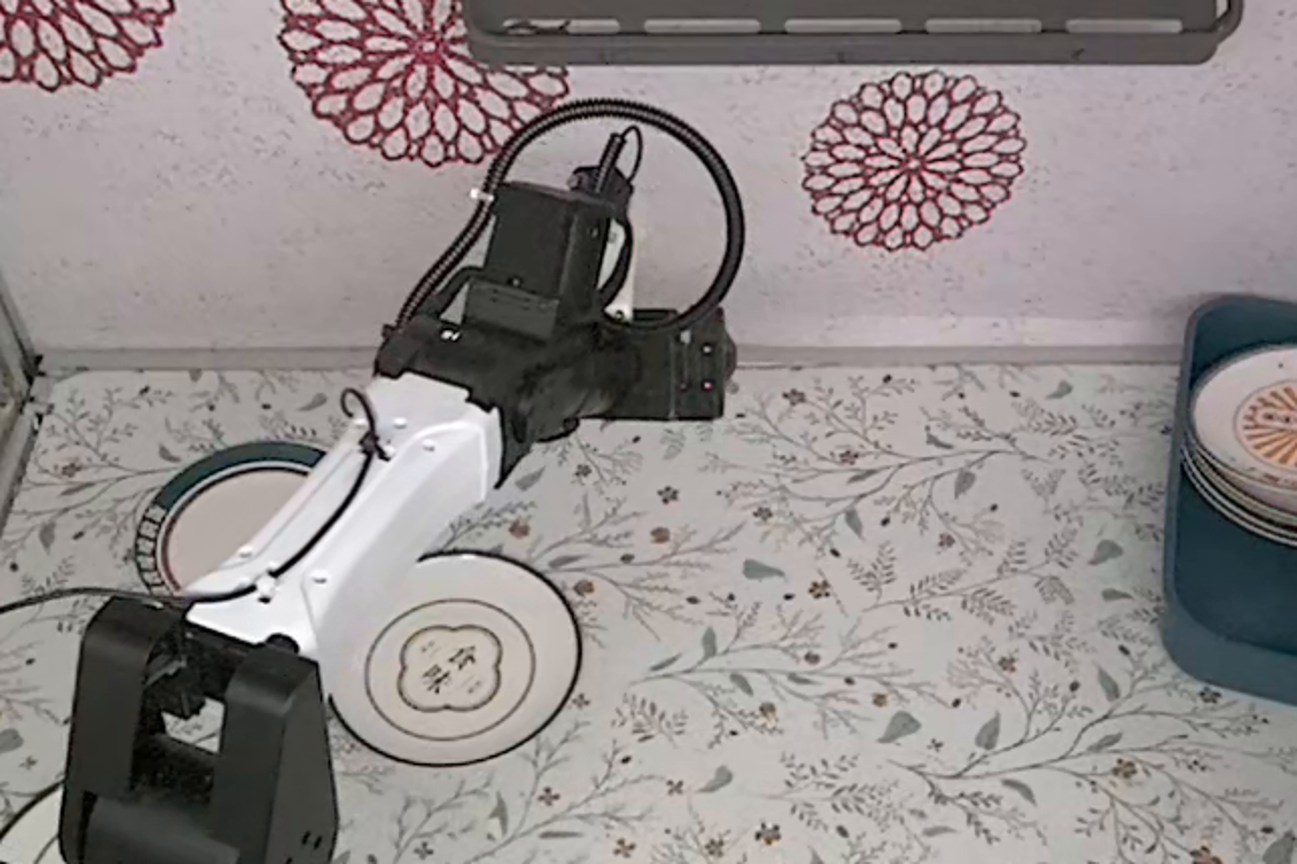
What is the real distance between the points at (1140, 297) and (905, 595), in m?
0.367
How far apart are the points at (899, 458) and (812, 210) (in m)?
0.209
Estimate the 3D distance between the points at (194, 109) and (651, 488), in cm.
44.1
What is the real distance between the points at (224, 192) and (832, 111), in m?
0.469
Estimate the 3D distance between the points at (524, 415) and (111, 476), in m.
0.577
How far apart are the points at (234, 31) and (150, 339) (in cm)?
31.7
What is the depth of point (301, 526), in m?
0.620
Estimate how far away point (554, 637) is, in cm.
105.7
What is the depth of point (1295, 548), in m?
1.090
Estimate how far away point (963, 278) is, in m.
1.255
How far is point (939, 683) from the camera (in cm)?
104.6
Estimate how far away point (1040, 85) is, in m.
1.112
